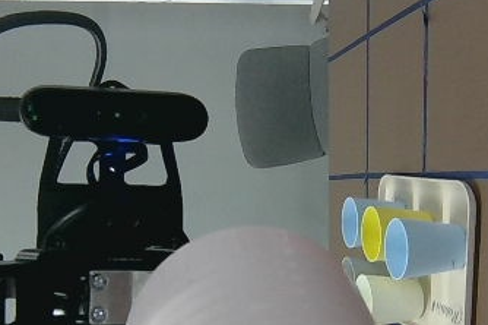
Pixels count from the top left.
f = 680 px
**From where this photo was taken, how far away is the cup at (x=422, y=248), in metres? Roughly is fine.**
0.82m

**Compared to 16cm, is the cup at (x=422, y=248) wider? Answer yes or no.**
no

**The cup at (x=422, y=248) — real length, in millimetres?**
96mm

